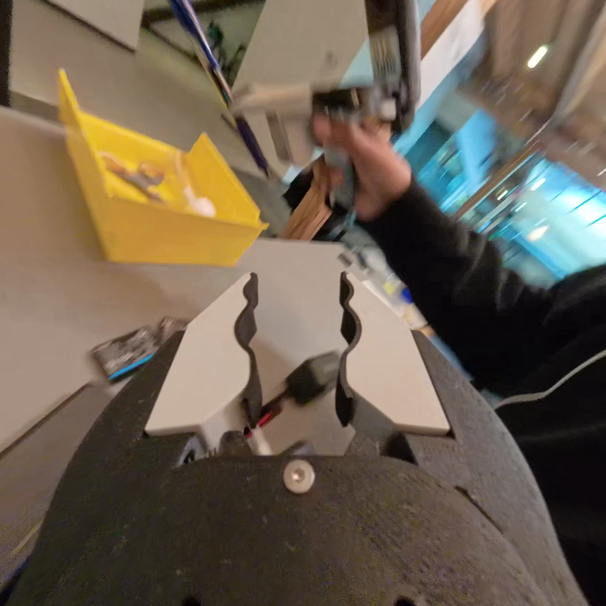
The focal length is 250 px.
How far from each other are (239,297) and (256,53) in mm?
5736

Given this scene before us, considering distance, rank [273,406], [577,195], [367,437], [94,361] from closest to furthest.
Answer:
[367,437] < [94,361] < [273,406] < [577,195]

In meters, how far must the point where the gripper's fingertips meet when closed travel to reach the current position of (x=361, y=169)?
0.168

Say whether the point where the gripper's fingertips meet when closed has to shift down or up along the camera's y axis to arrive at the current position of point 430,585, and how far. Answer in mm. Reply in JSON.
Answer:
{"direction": "down", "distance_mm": 57}

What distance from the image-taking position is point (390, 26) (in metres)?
0.219

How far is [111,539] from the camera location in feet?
0.138

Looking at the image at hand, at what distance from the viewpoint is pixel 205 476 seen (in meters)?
0.050

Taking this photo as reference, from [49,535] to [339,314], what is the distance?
0.944 metres

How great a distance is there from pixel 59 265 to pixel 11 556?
25.7 cm

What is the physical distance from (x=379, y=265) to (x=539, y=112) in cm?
530.7

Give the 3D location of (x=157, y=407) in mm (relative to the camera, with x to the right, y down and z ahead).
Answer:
(-38, 28, 67)

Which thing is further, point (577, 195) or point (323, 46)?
point (577, 195)

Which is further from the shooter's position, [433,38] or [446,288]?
[433,38]

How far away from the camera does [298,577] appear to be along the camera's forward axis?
3.9 cm

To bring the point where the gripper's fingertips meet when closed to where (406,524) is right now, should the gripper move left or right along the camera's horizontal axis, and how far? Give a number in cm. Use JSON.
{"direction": "right", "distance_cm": 1.8}

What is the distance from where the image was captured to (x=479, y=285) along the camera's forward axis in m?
0.292

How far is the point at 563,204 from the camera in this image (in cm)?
450.5

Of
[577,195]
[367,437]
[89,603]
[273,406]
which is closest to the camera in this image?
[89,603]

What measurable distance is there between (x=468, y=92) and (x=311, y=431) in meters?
7.002

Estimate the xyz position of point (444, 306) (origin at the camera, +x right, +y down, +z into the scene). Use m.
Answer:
(0.171, 0.005, 0.308)

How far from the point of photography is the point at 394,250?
0.298m

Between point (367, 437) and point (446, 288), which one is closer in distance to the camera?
point (367, 437)

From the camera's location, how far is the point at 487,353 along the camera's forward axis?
0.322m

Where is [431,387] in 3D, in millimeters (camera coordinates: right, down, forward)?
(37, 24, 73)

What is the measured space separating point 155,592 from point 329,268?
49.89 inches

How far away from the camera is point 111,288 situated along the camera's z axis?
0.306 metres

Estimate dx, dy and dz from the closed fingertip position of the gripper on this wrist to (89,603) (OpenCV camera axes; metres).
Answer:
(-0.031, 0.057, -0.116)
